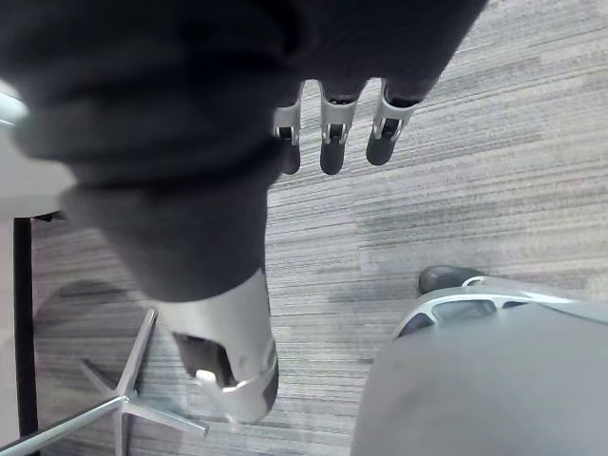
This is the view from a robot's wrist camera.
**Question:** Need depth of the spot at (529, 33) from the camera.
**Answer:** About 48.2 cm.

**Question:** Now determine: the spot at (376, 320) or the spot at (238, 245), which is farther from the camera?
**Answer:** The spot at (376, 320).

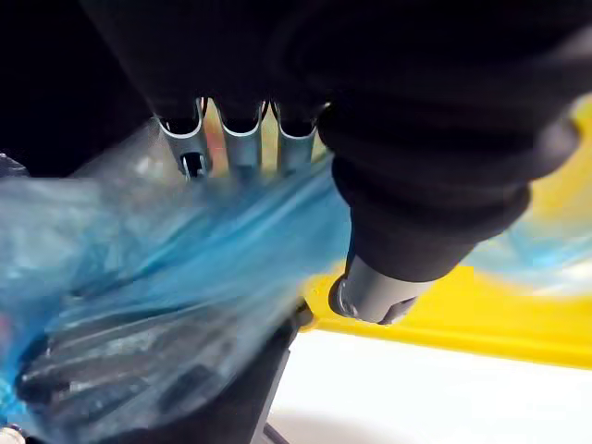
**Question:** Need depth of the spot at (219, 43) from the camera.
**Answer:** About 6.7 cm.

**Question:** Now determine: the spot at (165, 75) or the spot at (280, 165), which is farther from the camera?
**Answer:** The spot at (280, 165).

